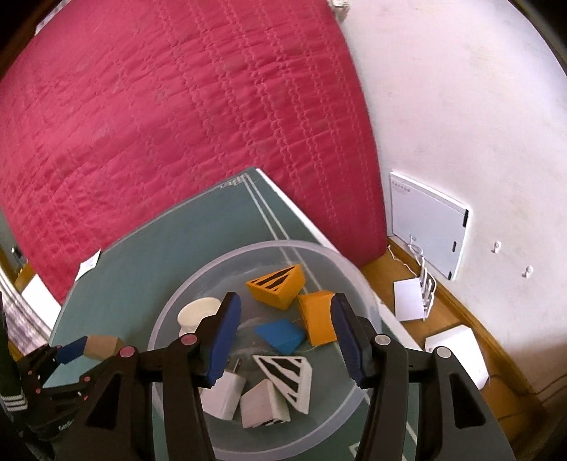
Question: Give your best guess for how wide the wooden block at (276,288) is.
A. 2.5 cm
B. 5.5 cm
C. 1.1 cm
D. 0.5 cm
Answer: B

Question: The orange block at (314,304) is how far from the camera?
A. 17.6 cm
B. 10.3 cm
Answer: A

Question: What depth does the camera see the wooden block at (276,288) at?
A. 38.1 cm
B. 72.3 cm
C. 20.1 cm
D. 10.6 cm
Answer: C

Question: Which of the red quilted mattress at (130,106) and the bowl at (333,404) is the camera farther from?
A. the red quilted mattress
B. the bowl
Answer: A

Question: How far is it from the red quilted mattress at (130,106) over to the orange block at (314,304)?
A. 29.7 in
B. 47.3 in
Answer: A

